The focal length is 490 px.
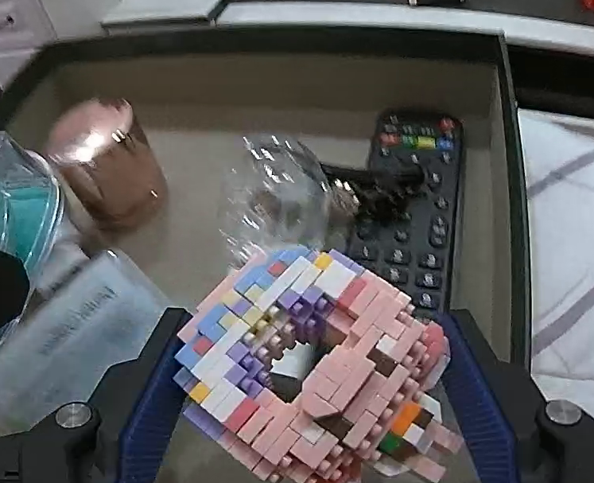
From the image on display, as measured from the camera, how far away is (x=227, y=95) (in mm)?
273

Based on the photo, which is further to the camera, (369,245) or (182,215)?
(182,215)

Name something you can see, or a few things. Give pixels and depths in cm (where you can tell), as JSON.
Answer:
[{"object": "pink block-built model", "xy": [316, 368]}, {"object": "box", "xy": [510, 209], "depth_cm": 16.6}, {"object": "black remote", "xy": [415, 201], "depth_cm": 20.3}, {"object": "glass bulb", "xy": [276, 193]}]

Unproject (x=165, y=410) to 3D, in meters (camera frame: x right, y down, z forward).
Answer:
(-0.027, 0.034, 0.092)

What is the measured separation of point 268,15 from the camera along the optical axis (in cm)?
94.7

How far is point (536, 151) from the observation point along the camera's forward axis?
23.1 centimetres

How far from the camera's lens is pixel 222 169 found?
255 mm

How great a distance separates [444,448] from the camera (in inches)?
3.83

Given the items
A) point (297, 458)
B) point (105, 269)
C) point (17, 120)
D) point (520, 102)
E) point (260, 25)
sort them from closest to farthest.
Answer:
point (297, 458)
point (105, 269)
point (260, 25)
point (17, 120)
point (520, 102)

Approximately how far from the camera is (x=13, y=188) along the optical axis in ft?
0.415

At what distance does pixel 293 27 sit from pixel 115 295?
6.15 inches

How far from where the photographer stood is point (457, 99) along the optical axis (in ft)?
0.769

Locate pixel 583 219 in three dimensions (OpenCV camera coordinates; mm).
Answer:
(133, -8, 201)

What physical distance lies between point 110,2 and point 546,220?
1.163 meters

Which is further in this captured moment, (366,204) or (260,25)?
(260,25)

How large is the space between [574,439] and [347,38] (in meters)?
0.213

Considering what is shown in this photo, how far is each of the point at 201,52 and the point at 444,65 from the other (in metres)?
0.132

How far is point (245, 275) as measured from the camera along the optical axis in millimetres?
109
